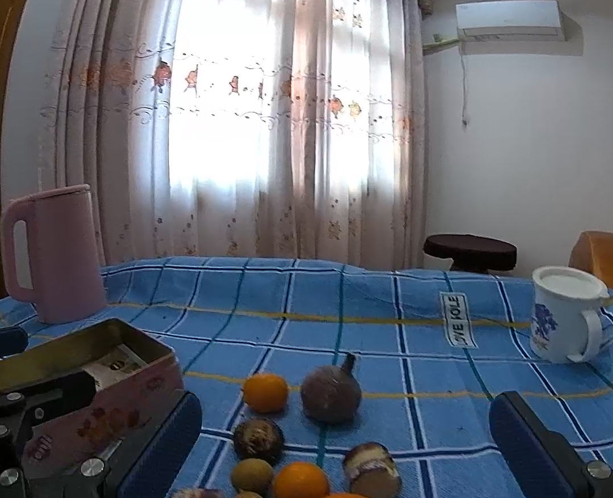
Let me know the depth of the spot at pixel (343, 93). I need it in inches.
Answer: Approx. 71.1 in
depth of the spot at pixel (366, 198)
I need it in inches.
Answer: Approx. 84.3 in
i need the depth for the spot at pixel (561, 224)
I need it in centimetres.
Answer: Approx. 189.0 cm
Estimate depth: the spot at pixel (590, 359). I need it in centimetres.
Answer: Approx. 29.4 cm
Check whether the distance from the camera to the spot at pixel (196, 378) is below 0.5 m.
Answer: Yes
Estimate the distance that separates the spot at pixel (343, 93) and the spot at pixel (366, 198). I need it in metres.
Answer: Approx. 0.674 m
